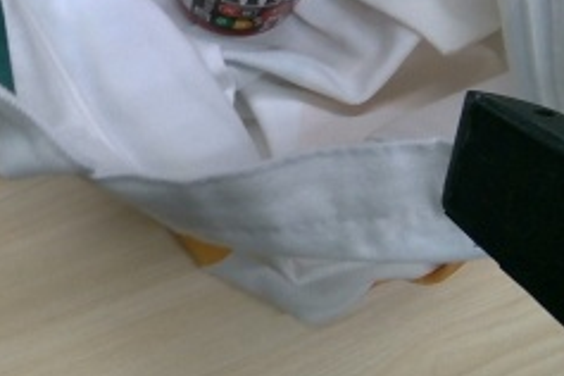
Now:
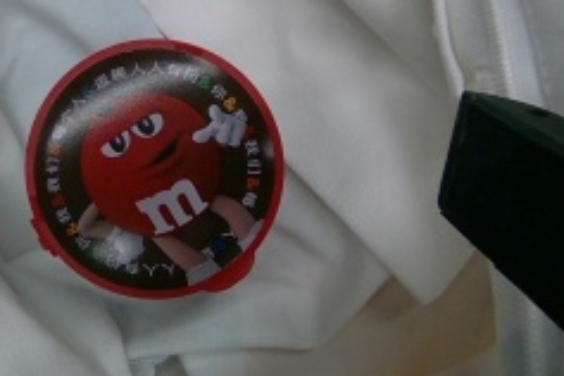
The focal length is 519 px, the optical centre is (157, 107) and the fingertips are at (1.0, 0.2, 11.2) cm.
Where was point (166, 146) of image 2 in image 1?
out of view
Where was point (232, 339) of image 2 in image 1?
[297, 72]
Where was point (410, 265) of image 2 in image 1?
[435, 29]
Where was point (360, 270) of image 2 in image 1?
[394, 45]
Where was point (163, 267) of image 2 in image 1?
out of view
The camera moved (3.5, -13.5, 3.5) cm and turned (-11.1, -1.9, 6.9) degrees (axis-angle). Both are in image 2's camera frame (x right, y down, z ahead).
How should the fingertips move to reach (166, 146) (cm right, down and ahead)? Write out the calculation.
Same point in image 1: out of view, so can't triangulate
Depth ≈ 12.5 cm
Right of the camera = (x − centre x) × depth / focal length = (166 − 157) × 12.5 / 519 = 0.2 cm
Down from the camera = (y − centre y) × depth / focal length = (146 − 107) × 12.5 / 519 = 0.9 cm
Offset = (right, down, depth) − fingertips = (0.2, 0.9, 12.5) − (1.0, 0.2, 11.2) = (-0.8, 0.7, 1.3) cm
Between the fingers? maybe
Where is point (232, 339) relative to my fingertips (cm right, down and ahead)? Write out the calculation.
Same point in image 1: (297, 72)
Lens distortion: small
Without the rotation = (297, 72) rotated by (11.1, 1.9, -6.9) degrees = (309, -51)
Parallax in y = -51 − 339 = -390 px
Pixels from centre = -51 − 107 = -158 px
Depth = (focal length × move down − pixels from centre × move ahead) / parallax = (519 × (-13.5) − (-158) × 3.5) / (-390) = (-7006.5 − (-553)) / (-390) = -6453.5 / (-390) = 16.5 cm
Right of the camera = (x − centre x) × depth / focal length = (232 − 157) × 16.5 / 519 = 2.4 cm
Down from the camera = (y − centre y) × depth / focal length = (339 − 107) × 16.5 / 519 = 7.4 cm
Offset = (right, down, depth) − fingertips = (2.4, 7.4, 16.5) − (1.0, 0.2, 11.2) = (1.4, 7.2, 5.3) cm
Between the fingers? no
